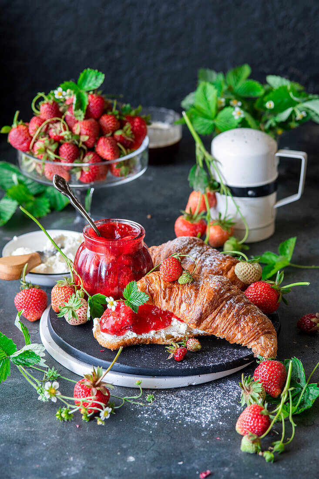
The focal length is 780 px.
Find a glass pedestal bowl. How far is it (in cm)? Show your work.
Position in the image: (73, 173)
Edges: (21, 172), (145, 169)
Size in the image = sqrt((145 - 21)^2 + (172 - 169)^2) = 124 px
Real size: about 15.6 cm
Distance from the camera = focal length * real size / size in the image = 780 * 15.6 / 124 = 98.1 cm
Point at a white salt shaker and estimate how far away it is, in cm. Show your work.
Position in the image: (252, 178)
Edges: (244, 128), (262, 239)
Size in the image = sqrt((262 - 244)^2 + (239 - 128)^2) = 112 px
Real size: about 14.3 cm
Distance from the camera = focal length * real size / size in the image = 780 * 14.3 / 112 = 99.6 cm
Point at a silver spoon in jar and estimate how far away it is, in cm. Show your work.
Position in the image: (73, 200)
Edges: (54, 175), (101, 235)
Size in the image = sqrt((101 - 54)^2 + (235 - 175)^2) = 76 px
Real size: about 8.0 cm
Distance from the camera = focal length * real size / size in the image = 780 * 8.0 / 76 = 82.1 cm
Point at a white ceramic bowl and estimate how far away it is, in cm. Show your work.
Position in the image: (38, 245)
Edges: (26, 233), (55, 283)
Size in the image = sqrt((55 - 26)^2 + (283 - 233)^2) = 58 px
Real size: about 7.1 cm
Distance from the camera = focal length * real size / size in the image = 780 * 7.1 / 58 = 95.5 cm
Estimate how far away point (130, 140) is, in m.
0.982
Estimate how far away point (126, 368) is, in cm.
74.5
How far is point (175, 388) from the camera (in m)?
0.750
